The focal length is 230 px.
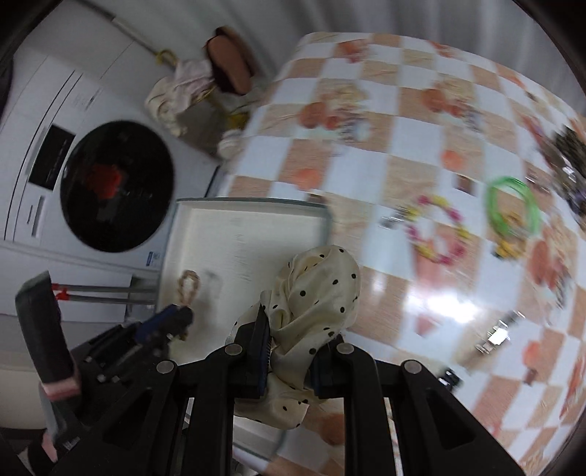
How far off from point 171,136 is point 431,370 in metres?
1.043

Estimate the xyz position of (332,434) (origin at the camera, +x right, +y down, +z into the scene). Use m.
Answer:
(0.052, 0.213, 0.190)

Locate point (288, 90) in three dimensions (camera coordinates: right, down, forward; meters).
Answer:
(0.002, -0.256, 0.297)

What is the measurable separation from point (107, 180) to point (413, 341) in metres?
0.894

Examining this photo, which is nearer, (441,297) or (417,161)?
(441,297)

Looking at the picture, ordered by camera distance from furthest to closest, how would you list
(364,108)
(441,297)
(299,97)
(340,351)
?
(299,97), (364,108), (441,297), (340,351)

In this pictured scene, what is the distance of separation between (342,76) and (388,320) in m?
0.347

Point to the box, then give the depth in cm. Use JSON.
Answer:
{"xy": [256, 234], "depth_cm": 26.2}

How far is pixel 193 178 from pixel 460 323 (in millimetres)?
1068

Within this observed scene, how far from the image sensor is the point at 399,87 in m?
0.231

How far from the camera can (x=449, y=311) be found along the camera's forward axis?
0.174m

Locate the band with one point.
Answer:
[189, 286]

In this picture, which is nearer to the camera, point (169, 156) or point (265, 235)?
point (265, 235)

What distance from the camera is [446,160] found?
7.75 inches

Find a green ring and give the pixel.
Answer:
[511,207]

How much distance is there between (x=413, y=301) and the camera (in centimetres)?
19.2

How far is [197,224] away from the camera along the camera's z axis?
0.996ft

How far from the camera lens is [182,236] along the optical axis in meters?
0.293

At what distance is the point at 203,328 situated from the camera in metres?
0.267

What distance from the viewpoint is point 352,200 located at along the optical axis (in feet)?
0.765
